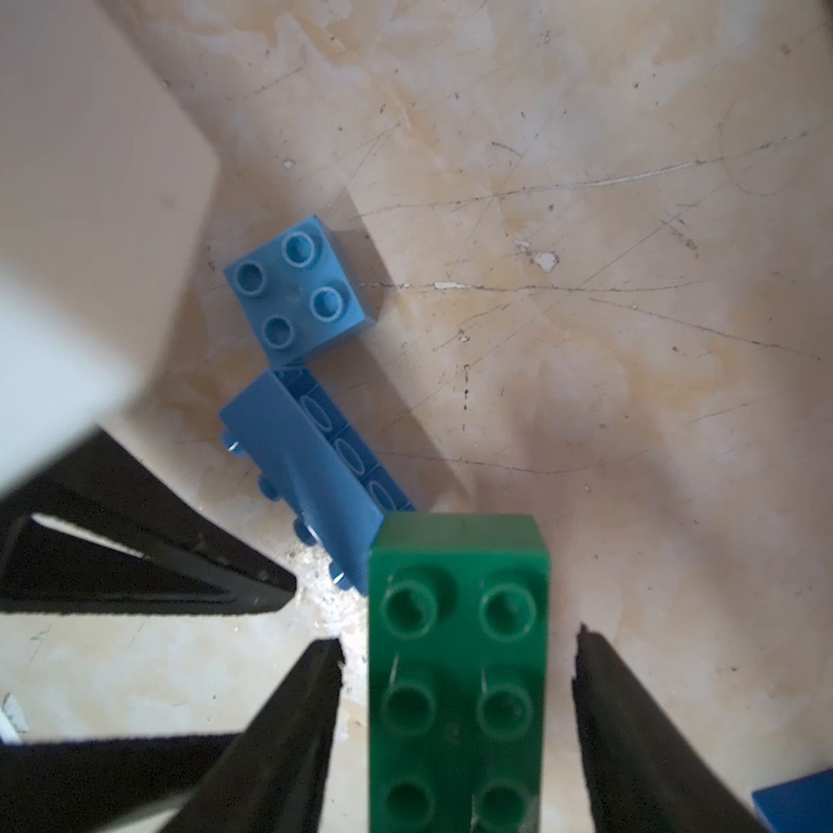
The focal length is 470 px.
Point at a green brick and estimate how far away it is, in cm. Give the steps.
Pixel: (458, 570)
Edges: (369, 672), (545, 672)
Apparent size = 545 - 369 = 176 px
Real size ≈ 3.1 cm
Depth = focal length * real size / apparent size = 470 * 3.1 / 176 = 8.3 cm
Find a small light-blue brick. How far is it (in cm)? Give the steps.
Pixel: (291, 284)
Edges: (249, 320), (347, 267)
Apparent size = sqrt((347 - 249)^2 + (320 - 267)^2) = 111 px
Real size ≈ 3.3 cm
Depth = focal length * real size / apparent size = 470 * 3.3 / 111 = 14.0 cm
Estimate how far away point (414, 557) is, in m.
0.083
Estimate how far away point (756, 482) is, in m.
0.160
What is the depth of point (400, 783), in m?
0.083
